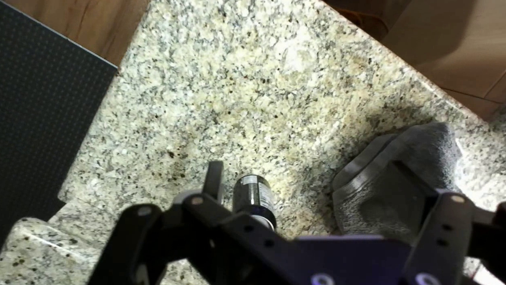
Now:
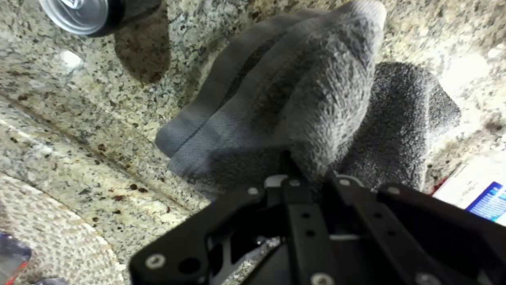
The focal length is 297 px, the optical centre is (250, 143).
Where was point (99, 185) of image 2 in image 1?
out of view
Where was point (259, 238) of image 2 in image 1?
on the gripper
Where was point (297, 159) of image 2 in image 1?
moved
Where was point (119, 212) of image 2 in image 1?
out of view
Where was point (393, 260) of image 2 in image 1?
on the gripper
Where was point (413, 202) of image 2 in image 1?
on the gripper
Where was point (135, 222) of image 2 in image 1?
out of view
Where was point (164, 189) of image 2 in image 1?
out of view
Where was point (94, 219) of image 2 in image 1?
out of view
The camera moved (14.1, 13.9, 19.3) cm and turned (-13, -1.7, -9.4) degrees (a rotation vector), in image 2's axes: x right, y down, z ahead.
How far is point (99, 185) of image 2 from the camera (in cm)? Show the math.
In image 1: out of view, so can't triangulate
Depth: about 33.9 cm
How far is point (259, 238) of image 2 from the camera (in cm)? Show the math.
In image 1: it moves with the camera, so can't triangulate
Depth: about 12.4 cm
